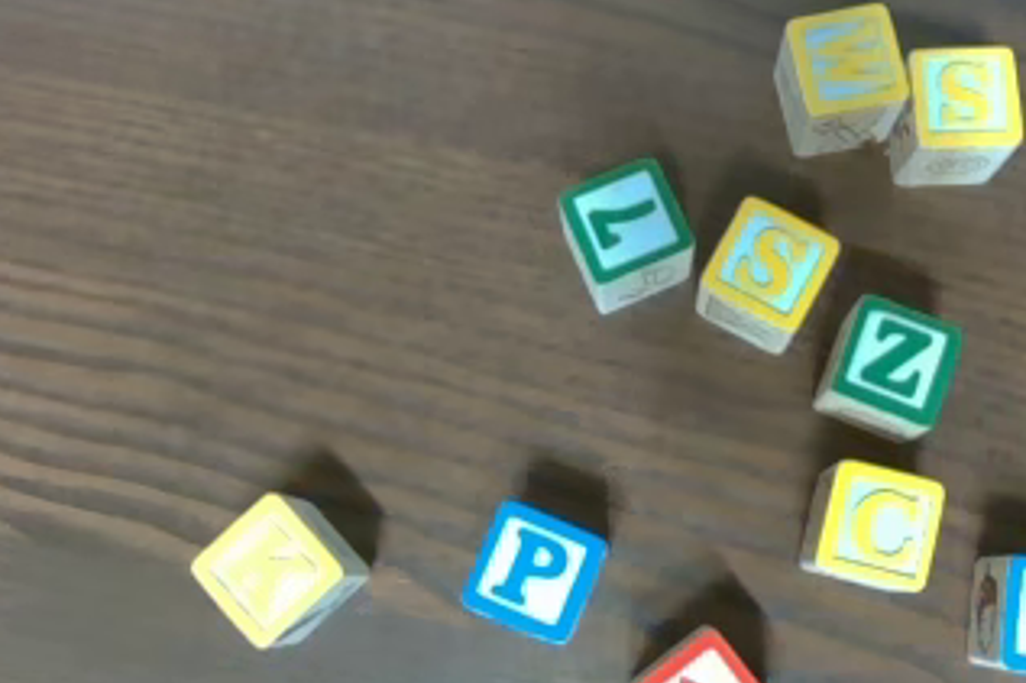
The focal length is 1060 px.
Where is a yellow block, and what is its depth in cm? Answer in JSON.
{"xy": [966, 79], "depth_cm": 29.9}
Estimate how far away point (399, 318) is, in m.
0.319
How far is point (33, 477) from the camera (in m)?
0.312
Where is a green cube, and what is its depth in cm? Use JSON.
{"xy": [885, 380], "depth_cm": 28.6}
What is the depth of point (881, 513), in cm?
28.0
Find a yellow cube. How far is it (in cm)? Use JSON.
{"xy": [771, 263], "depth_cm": 29.1}
